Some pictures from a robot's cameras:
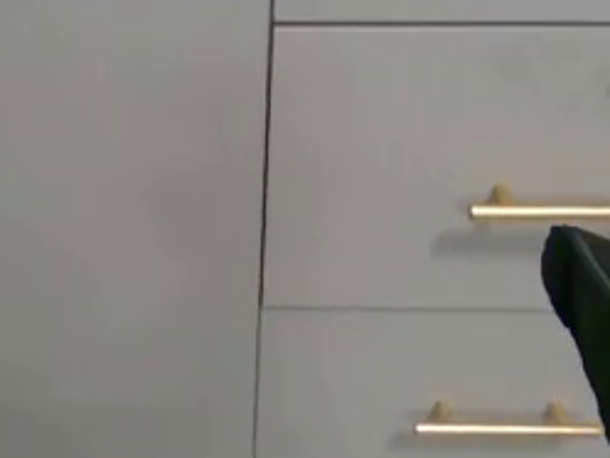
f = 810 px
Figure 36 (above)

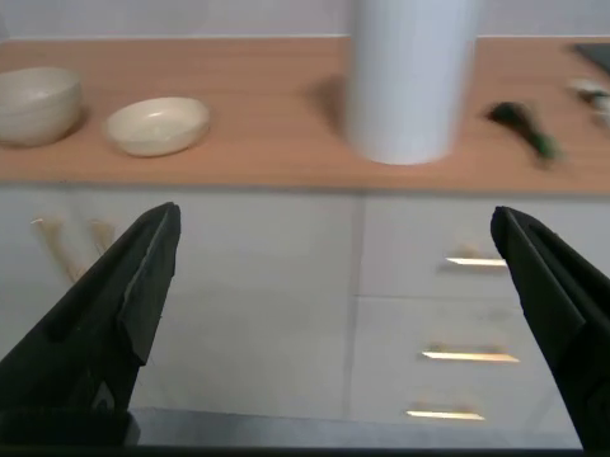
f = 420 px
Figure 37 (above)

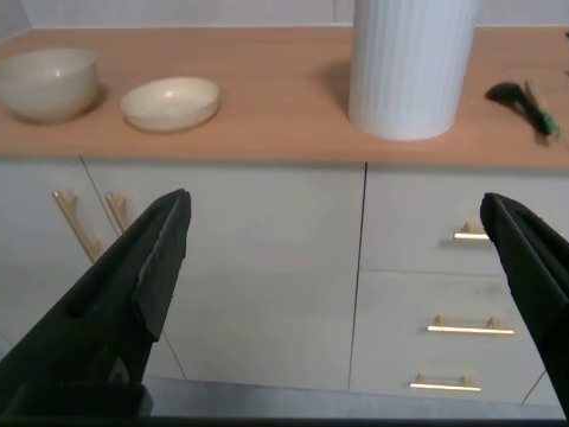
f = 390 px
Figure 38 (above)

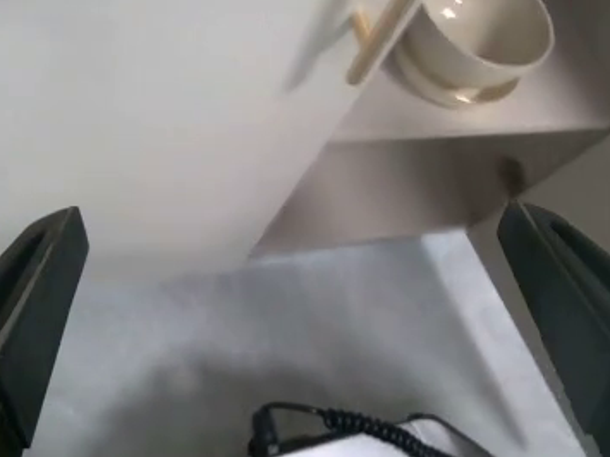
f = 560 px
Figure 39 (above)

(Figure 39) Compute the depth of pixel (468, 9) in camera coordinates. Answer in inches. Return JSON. {"result_in": 24.6}
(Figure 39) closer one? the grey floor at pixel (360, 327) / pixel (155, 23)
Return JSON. {"result": "pixel (155, 23)"}
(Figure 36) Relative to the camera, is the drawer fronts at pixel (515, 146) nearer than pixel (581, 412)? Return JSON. {"result": true}
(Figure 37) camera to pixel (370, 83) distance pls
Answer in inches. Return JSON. {"result_in": 17.8}
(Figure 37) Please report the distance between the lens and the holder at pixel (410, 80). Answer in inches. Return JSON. {"result_in": 17.0}
